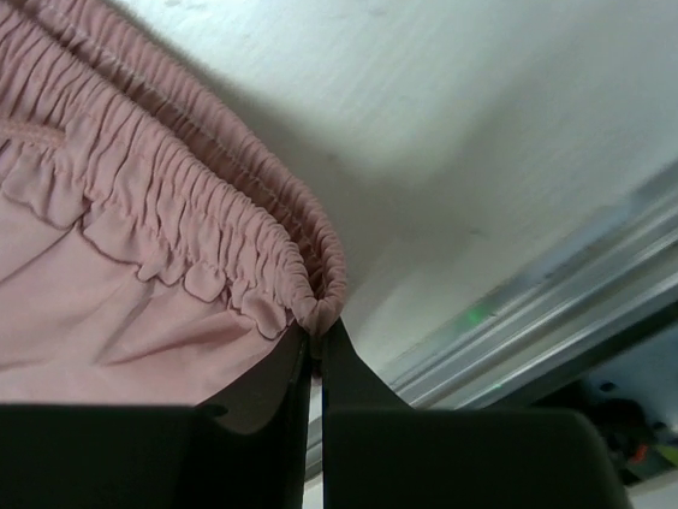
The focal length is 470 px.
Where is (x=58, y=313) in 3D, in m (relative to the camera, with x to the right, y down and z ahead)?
(-0.112, 0.024, 0.185)

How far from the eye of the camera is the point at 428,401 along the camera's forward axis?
230 mm

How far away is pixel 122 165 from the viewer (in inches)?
6.17

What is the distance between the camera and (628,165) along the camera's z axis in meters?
0.153

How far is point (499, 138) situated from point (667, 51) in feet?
0.162

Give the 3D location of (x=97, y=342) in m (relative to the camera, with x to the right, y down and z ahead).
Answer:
(-0.097, 0.035, 0.188)

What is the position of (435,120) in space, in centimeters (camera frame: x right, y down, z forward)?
(3.1, -4.2, 15.0)

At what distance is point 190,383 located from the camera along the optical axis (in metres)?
0.192

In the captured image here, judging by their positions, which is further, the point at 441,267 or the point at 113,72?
the point at 441,267

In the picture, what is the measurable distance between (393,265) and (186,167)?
0.273ft

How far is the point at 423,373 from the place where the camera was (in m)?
0.218

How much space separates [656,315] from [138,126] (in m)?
0.208

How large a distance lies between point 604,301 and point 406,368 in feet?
0.290

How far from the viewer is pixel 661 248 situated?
172mm

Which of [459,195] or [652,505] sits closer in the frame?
[459,195]

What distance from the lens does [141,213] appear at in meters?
0.161

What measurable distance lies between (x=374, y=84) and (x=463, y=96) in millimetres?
27

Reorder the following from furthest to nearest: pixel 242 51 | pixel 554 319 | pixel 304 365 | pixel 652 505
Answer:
pixel 652 505 → pixel 554 319 → pixel 242 51 → pixel 304 365

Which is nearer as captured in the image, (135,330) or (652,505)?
(135,330)

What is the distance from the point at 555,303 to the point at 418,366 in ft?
0.215

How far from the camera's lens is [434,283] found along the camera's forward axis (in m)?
0.187

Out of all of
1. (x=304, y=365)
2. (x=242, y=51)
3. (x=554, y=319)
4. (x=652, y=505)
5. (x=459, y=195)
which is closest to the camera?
(x=304, y=365)

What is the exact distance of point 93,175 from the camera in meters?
0.159
